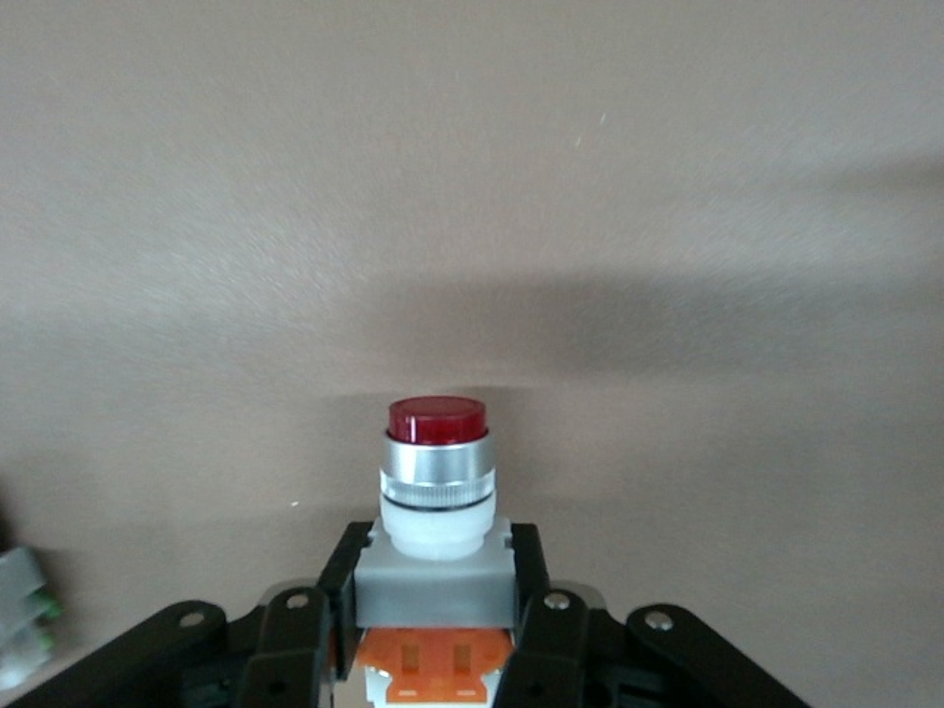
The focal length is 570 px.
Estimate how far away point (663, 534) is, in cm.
18.2
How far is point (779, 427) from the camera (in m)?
0.180
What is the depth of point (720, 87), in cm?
16.7
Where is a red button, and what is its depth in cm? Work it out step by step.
Pixel: (428, 419)
Edge pixels: (390, 421), (484, 421)
Size in the image = 484 - 390 = 94 px
Actual size ≈ 2.2 cm
Depth = focal length · actual size / size in the image = 570 · 2.2 / 94 = 13.3 cm
